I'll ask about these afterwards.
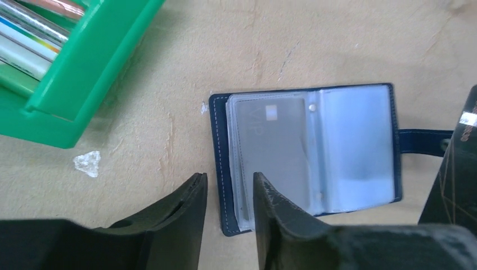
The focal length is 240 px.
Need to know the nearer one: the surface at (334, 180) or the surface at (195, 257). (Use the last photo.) The surface at (195, 257)
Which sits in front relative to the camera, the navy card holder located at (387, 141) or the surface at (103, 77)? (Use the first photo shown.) The surface at (103, 77)
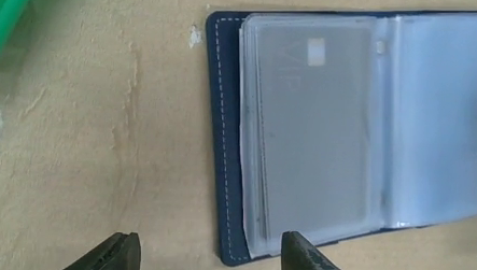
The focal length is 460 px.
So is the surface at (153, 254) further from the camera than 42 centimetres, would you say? No
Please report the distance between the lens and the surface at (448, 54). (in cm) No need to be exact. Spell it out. Twenty-one centimetres
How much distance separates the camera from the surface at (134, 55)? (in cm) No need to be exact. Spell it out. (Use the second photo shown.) Eighteen centimetres
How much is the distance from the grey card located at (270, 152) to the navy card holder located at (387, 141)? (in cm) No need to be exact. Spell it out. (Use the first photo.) Ten centimetres
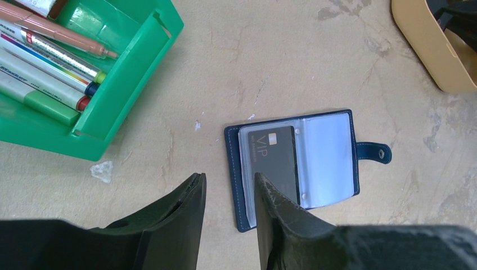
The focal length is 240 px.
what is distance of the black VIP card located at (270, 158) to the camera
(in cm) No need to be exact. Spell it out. Twenty-three centimetres
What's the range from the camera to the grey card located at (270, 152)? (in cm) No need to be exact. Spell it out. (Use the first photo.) Eighteen centimetres
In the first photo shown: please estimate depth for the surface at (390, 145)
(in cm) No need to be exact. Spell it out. Twenty centimetres
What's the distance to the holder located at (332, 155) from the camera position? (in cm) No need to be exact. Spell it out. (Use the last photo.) Twenty-six centimetres
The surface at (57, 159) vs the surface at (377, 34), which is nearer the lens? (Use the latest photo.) The surface at (57, 159)
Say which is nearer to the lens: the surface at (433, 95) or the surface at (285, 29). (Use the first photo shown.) The surface at (285, 29)
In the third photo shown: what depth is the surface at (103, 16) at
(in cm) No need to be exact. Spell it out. Nineteen centimetres
